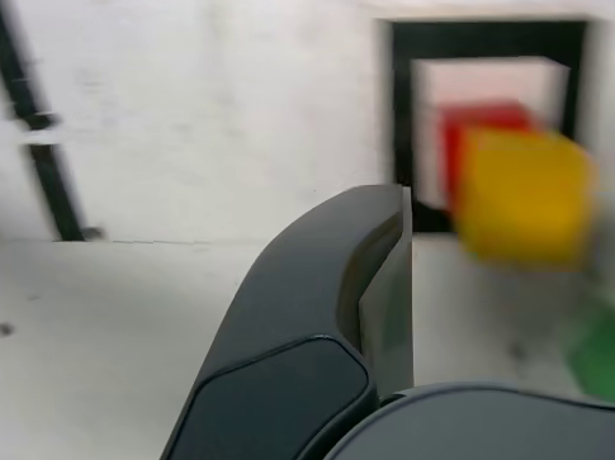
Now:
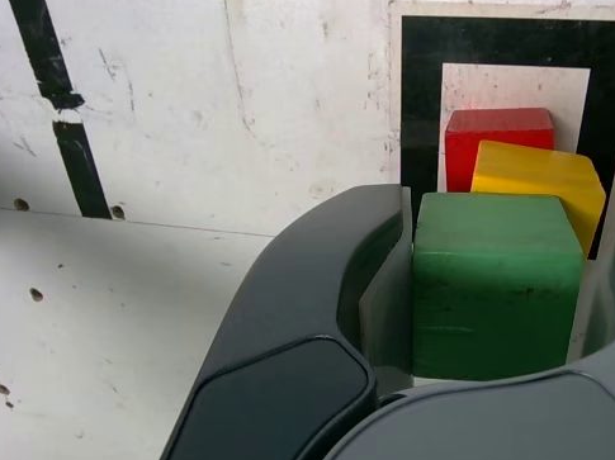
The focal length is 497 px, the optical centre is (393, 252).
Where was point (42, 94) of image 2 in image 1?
[15, 116]
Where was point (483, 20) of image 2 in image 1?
[457, 23]
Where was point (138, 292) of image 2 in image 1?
[121, 314]
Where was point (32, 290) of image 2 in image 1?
[0, 325]
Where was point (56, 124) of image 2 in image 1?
[29, 147]
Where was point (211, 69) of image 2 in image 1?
[195, 81]
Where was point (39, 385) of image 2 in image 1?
[8, 429]
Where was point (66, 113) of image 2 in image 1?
[40, 134]
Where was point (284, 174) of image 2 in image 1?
[273, 179]
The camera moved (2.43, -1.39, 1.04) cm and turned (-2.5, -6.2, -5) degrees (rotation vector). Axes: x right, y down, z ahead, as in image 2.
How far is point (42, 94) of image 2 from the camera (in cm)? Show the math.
In image 1: (15, 116)
Lens distortion: small
With the camera's turn undone = (15, 116) rotated by (2.5, 6.2, 5) degrees = (102, 74)
Parallax in x = 102 − 42 = 60 px
Pixels from centre = 102 − 393 = -291 px
Depth = (focal length × move right − pixels from centre × move ahead) / parallax = (497 × 2.43 − (-291) × 1.04) / 60 = (1207.71 − (-302.64)) / 60 = 1510.35 / 60 = 25.2 cm
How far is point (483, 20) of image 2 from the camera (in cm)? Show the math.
In image 1: (457, 23)
Lens distortion: small
With the camera's turn undone = (457, 23) rotated by (2.5, 6.2, 5) degrees = (536, 0)
Parallax in x = 536 − 483 = 53 px
Pixels from centre = 536 − 393 = 143 px
Depth = (focal length × move right − pixels from centre × move ahead) / parallax = (497 × 2.43 − 143 × 1.04) / 53 = (1207.71 − 148.72) / 53 = 1058.99 / 53 = 20.0 cm
